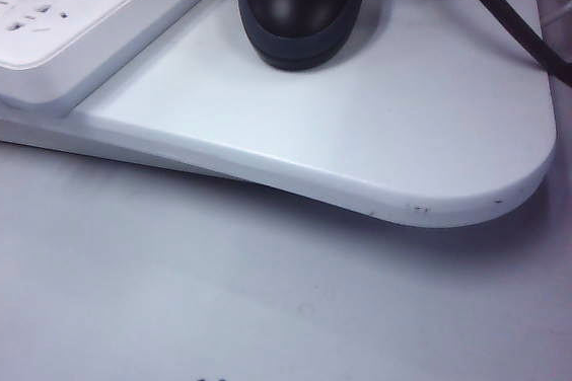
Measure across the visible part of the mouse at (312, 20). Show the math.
Physical size ≈ 5.3 cm
Edge pixels: (241, 20), (356, 20)
Size in pixels = 356 - 241 = 115 px
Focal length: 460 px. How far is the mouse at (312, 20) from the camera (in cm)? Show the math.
Depth = focal length × physical size / size in pixels = 460 × 5.3 / 115 = 21.2 cm
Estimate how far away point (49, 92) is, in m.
0.19
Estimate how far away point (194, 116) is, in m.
0.20
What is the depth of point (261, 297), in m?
0.20
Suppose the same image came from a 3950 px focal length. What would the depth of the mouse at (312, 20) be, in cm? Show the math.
Depth = focal length × physical size / size in pixels = 3950 × 5.3 / 115 = 182.0 cm
